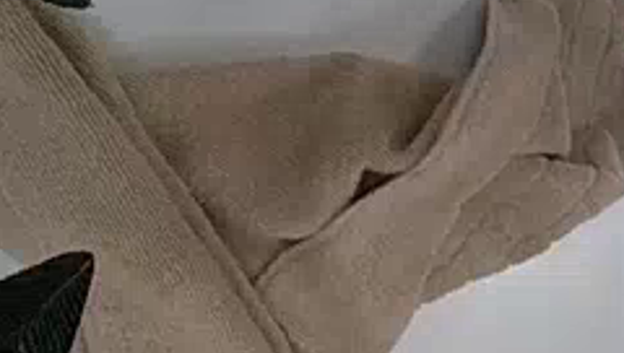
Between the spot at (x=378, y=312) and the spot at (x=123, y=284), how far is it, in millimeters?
Approx. 145mm.
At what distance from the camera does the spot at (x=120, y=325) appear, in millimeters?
Approx. 274mm.
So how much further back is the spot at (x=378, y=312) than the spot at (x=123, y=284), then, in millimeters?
Approx. 68mm.
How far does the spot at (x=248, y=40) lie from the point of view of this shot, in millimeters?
Approx. 289mm.
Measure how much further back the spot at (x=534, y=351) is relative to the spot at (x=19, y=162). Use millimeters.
Approx. 209mm.
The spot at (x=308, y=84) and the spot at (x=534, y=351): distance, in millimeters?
Approx. 288mm.
